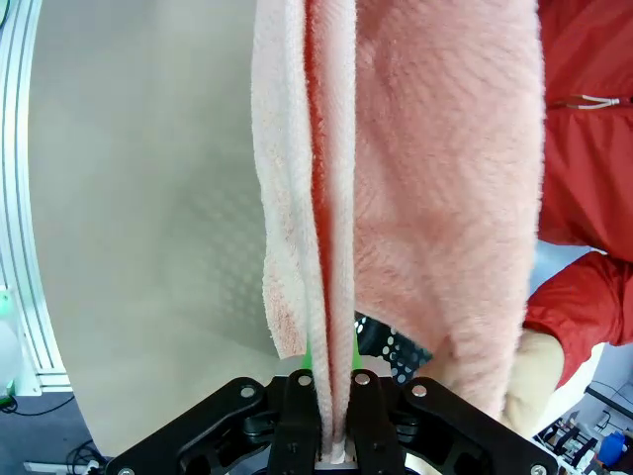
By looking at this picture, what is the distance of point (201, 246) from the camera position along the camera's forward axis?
19.62 inches

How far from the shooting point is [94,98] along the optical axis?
1.293 feet

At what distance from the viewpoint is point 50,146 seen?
15.14 inches

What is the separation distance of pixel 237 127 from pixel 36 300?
1.691 ft

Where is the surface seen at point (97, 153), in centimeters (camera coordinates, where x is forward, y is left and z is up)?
(41.4, 30.1, 12.4)

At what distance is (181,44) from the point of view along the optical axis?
42.0cm

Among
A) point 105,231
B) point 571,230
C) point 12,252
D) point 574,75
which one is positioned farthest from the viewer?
point 12,252

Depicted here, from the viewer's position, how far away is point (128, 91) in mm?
410

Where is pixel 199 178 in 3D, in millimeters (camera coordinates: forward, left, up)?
(476, 165, 92)

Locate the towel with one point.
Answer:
(445,198)

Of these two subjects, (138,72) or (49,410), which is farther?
(49,410)

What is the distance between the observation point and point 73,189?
1.349 ft

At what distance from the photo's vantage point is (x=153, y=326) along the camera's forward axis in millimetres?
495

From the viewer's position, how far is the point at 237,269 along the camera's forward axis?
52.5 cm

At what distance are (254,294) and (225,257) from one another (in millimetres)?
76

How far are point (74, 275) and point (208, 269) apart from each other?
0.20 metres

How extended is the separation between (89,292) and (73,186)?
0.15 m

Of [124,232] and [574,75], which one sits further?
[124,232]
